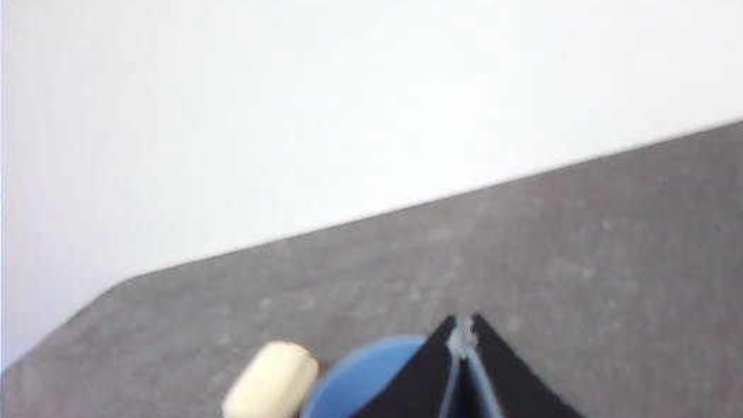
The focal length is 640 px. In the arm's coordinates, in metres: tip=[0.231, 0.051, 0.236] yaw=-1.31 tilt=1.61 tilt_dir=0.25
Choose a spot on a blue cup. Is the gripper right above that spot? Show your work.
Blue cup: pixel (365, 371)
Where the gripper would land: below the image
Offset right in the image ~ -0.099 m
Offset up in the image ~ 0.213 m
Image right, in the arm's axes = (cos(yaw), sin(yaw)) = (cos(-1.31), sin(-1.31)) = (0.258, -0.966)
Image up, in the arm's axes = (-sin(yaw), cos(yaw)) = (0.966, 0.258)
Move = offset right * image right + offset up * image up = -0.099 * (0.258, -0.966) + 0.213 * (0.966, 0.258) = (0.180, 0.151) m
Target = tip + move = (0.231, 0.051) + (0.180, 0.151) = (0.411, 0.202) m
Length of the move = sqrt(0.180**2 + 0.151**2) = 0.235 m
Lined up (within 0.02 m)? 0.235 >= 0.02, so no
